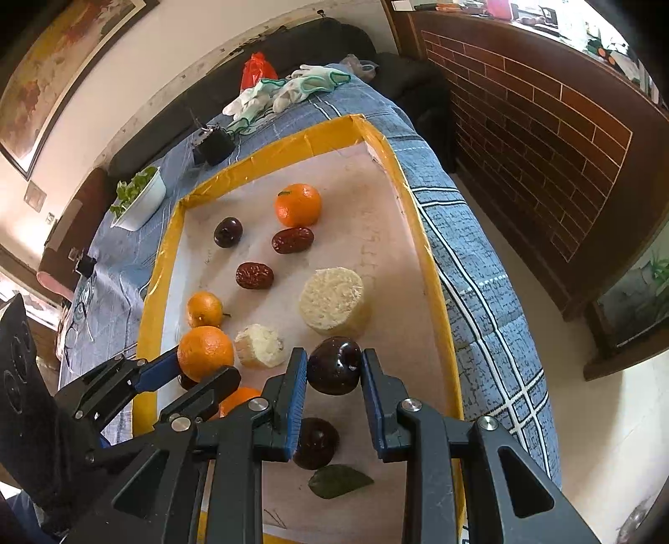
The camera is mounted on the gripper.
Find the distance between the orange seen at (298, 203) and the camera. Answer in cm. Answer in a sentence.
The orange seen at (298, 203) lies at roughly 18.5cm from the camera.

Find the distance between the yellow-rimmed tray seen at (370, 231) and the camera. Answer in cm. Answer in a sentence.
The yellow-rimmed tray seen at (370, 231) lies at roughly 17.8cm from the camera.

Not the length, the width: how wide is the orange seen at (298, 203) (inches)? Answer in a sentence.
A grasp on the orange seen at (298, 203) requires a jaw opening of about 1.5in.

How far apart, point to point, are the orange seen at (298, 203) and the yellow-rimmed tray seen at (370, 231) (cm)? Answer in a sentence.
The segment joining the orange seen at (298, 203) and the yellow-rimmed tray seen at (370, 231) has a length of 5.8cm.

